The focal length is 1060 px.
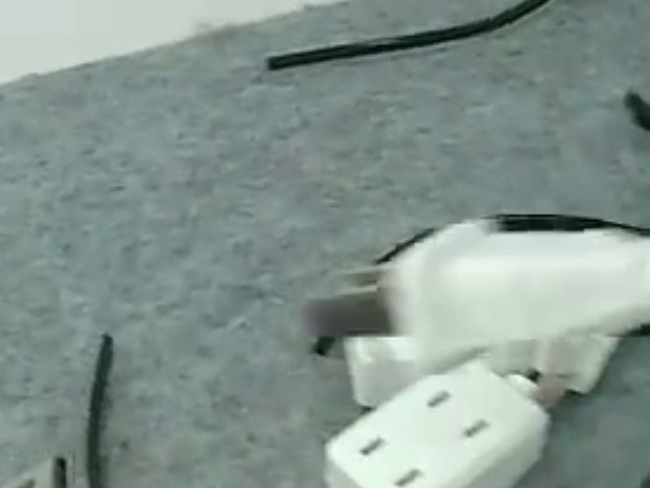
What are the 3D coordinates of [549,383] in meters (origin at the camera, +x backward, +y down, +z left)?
(-0.264, 0.034, -0.053)

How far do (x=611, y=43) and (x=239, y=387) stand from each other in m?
0.213

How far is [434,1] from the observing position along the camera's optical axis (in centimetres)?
46.7

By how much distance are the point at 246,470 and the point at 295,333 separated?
5.2cm

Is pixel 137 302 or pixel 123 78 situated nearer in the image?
pixel 137 302

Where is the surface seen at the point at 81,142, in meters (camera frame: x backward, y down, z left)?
(-0.412, -0.040, 0.095)

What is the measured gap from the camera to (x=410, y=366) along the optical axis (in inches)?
10.70

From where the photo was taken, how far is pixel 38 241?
0.366m

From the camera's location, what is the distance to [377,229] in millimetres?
350

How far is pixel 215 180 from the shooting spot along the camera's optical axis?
1.256 feet

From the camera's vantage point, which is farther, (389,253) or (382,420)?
(389,253)

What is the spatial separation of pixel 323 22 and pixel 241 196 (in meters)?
0.124

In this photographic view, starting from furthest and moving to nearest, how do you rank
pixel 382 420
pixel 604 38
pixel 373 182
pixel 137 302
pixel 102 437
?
pixel 604 38, pixel 373 182, pixel 137 302, pixel 102 437, pixel 382 420

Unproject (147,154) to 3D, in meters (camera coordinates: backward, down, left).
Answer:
(-0.401, -0.034, 0.067)

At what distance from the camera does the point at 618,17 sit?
17.32 inches

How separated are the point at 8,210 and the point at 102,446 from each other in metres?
0.127

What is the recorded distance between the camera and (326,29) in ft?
1.509

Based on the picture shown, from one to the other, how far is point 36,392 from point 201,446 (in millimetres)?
58

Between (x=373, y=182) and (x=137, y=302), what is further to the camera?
(x=373, y=182)

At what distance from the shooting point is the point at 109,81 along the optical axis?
1.469 ft

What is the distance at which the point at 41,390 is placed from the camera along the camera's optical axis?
309mm

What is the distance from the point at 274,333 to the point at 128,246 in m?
0.071

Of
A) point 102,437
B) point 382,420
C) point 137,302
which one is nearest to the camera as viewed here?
point 382,420
